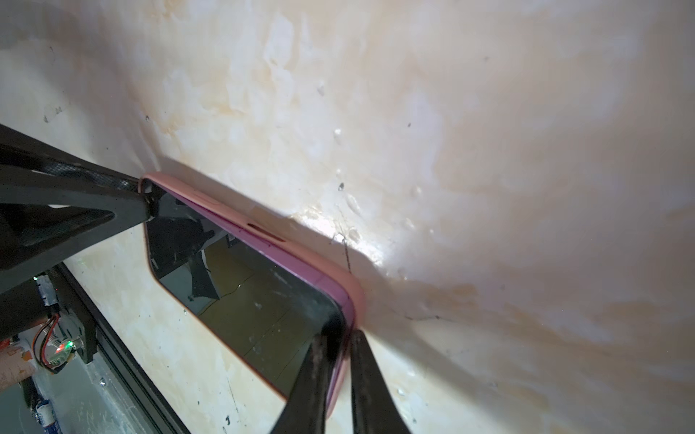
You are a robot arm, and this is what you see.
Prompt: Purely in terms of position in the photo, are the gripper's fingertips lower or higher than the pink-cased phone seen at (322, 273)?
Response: lower

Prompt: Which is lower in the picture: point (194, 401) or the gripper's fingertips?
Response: point (194, 401)

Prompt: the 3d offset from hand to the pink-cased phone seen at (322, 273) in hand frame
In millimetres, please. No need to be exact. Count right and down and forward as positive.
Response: -5, -20, 15

